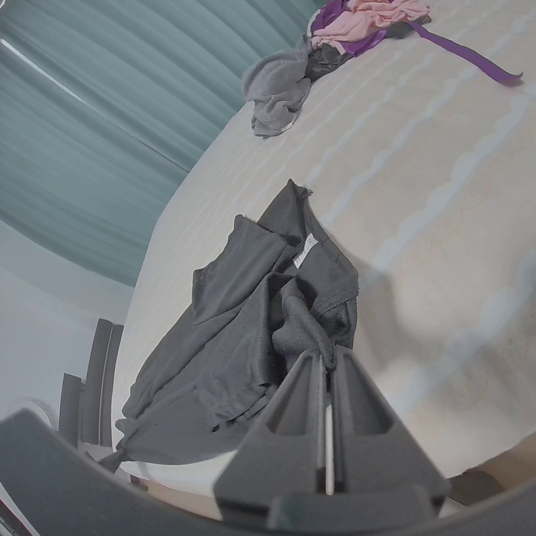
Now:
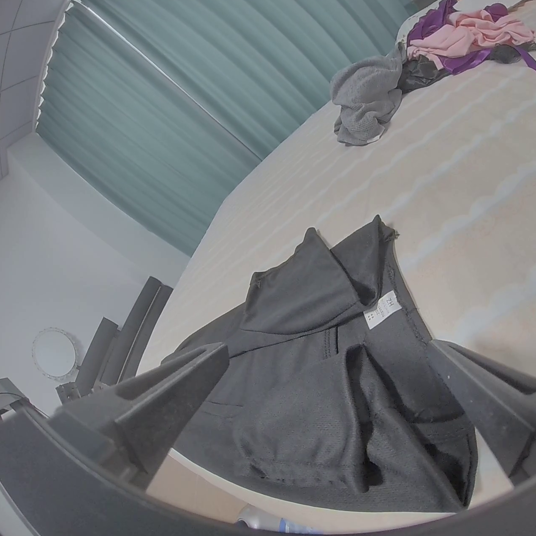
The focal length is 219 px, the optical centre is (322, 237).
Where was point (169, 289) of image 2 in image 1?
[120, 326]
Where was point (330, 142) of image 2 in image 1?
[250, 139]
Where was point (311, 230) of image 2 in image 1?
[238, 217]
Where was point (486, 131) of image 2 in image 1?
[382, 98]
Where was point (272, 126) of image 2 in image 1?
[194, 136]
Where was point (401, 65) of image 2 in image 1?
[307, 55]
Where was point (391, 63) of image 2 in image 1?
[296, 55]
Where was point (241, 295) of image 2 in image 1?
[187, 298]
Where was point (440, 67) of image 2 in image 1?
[342, 52]
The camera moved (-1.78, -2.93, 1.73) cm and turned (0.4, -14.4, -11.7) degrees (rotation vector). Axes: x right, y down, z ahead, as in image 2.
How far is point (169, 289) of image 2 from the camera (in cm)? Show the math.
In image 1: (120, 326)
Lens distortion: too large to triangulate
Depth by eye ≈ 209.9 cm
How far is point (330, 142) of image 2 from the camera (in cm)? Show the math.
In image 1: (250, 139)
Lens distortion: too large to triangulate
Depth by eye ≈ 54.9 cm
